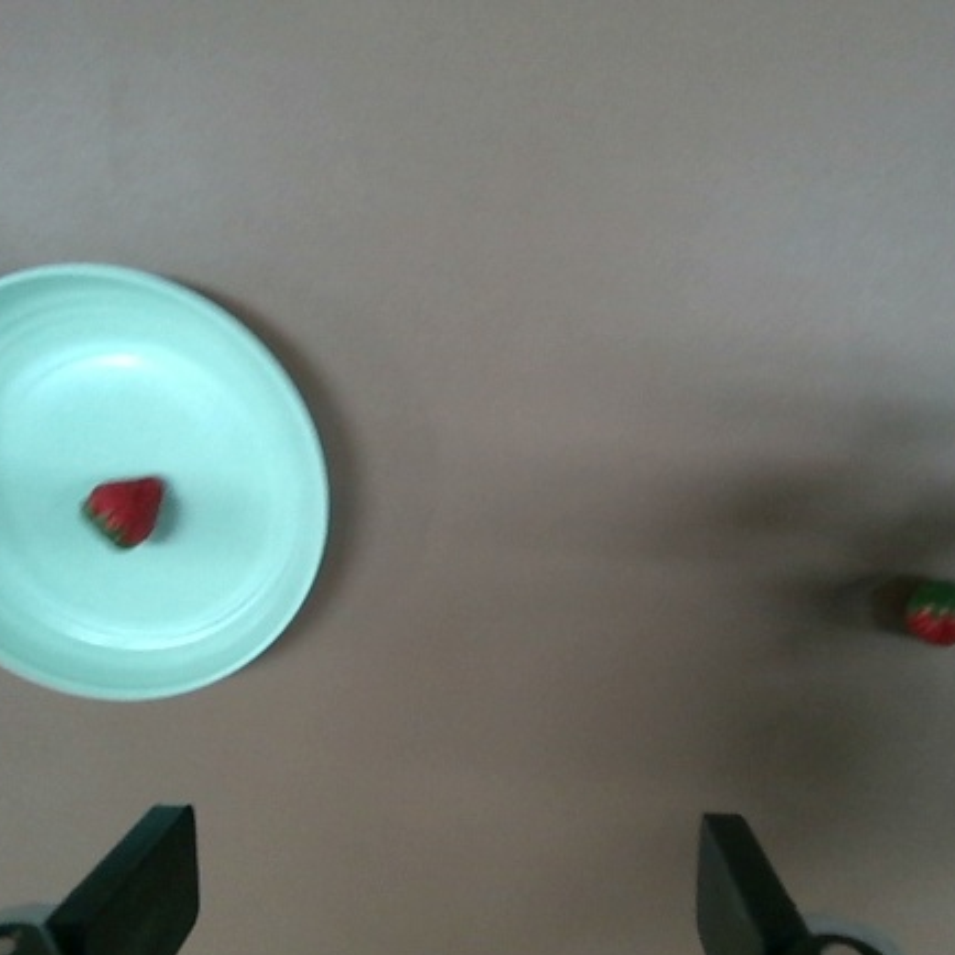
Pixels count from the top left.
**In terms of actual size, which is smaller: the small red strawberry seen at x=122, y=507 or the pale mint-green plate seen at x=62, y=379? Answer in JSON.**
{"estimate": "small red strawberry"}

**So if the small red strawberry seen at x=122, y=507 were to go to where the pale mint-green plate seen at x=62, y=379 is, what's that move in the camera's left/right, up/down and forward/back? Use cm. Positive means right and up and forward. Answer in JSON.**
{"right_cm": -3.2, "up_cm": 5.9, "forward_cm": 1.1}

